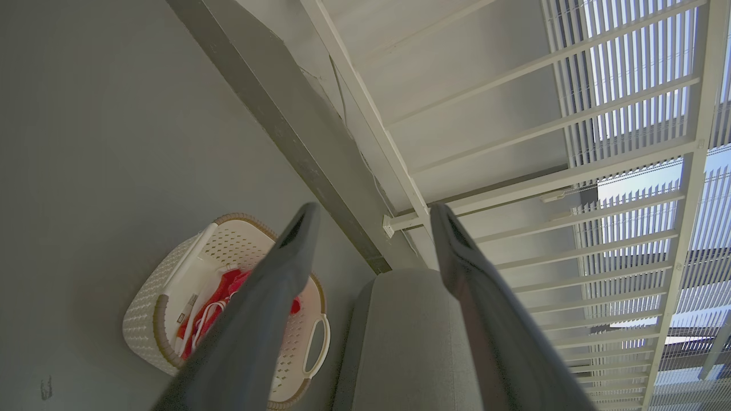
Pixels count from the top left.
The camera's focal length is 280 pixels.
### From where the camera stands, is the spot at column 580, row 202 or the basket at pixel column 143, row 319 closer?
the basket at pixel column 143, row 319

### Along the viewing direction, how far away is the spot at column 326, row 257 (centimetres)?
about 82.3 cm

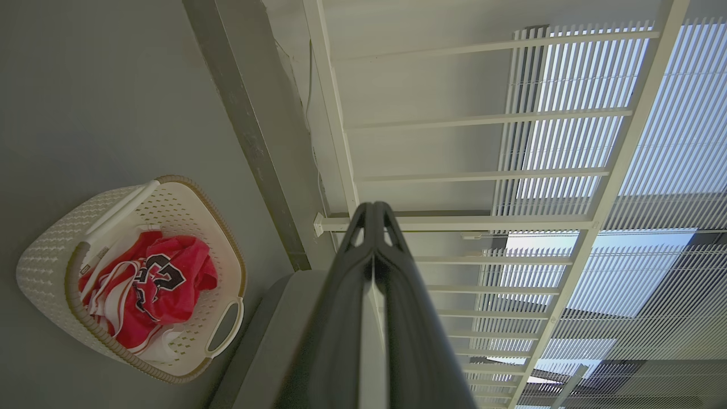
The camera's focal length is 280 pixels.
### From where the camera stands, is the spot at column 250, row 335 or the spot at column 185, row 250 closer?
the spot at column 185, row 250

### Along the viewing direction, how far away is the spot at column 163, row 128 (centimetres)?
about 52.1 cm

